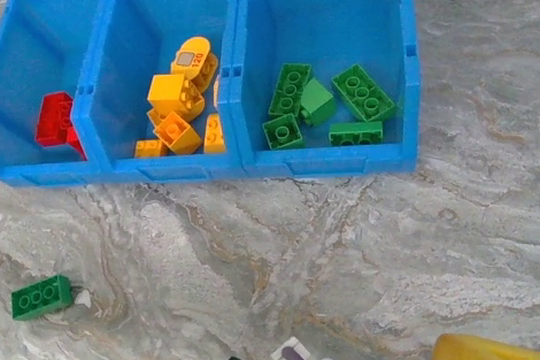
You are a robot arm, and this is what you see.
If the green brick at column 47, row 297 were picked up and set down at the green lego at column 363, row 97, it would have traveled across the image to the right.
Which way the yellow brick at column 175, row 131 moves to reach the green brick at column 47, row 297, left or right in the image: left.
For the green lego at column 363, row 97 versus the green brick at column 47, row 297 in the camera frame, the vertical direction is up.
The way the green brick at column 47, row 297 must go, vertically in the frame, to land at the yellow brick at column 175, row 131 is up.
